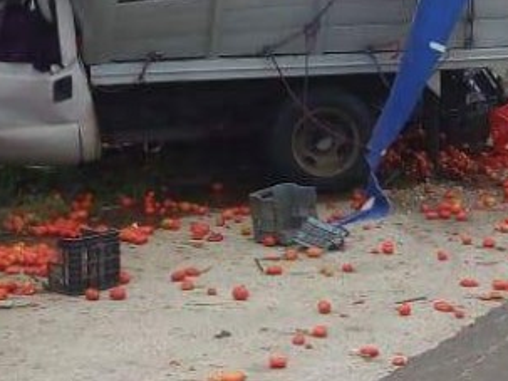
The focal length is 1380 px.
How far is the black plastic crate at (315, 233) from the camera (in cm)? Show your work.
Opposite edges: (294, 231), (345, 246)
Actual size ≈ 33.1 cm
Size in pixels = √((345 − 294)² + (246 − 231)²) = 53 px
Depth = focal length × actual size / size in pixels = 1380 × 33.1 / 53 = 861.8 cm
